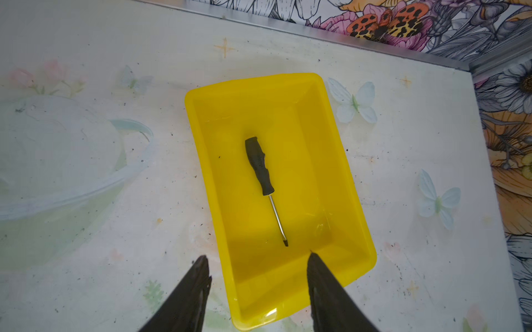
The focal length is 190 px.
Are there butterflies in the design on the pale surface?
Yes, there are butterflies in the design.
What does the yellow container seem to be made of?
It seems to be made of plastic.
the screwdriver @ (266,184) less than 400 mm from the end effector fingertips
Yes.
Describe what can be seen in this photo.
A yellow rectangular bin holding a screwdriver sits on a pale surface decorated with butterflies and flowers. A clear, rounded object is at the left, and colorful patterned material shows beyond the surface at the top and right. Two dark gripper fingers reach in from the bottom edge.
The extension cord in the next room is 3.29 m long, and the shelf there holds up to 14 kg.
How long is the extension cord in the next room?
3.29 m
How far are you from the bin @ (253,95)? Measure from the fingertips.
195 mm.
